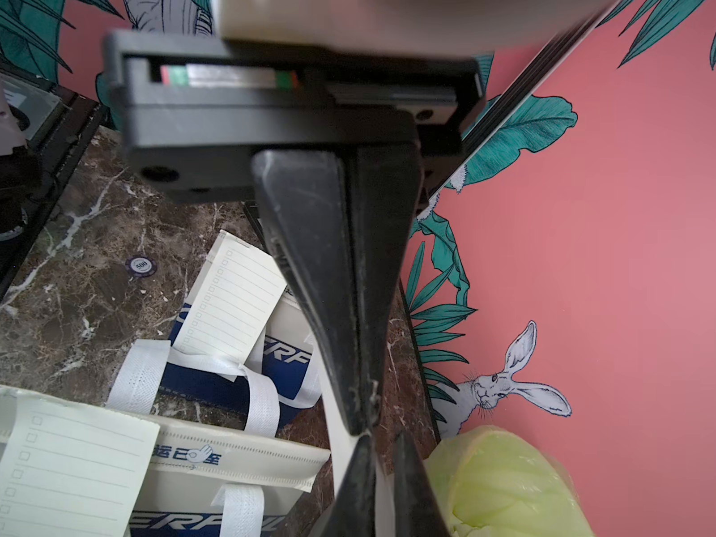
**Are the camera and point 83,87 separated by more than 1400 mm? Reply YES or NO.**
NO

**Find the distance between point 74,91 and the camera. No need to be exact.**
Roughly 606 mm

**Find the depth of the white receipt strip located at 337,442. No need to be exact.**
Roughly 106 mm

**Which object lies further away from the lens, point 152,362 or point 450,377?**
Point 450,377

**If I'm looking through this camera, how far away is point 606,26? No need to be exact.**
Roughly 569 mm

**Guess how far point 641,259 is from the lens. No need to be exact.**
Roughly 455 mm

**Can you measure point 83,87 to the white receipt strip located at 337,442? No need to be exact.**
Roughly 790 mm

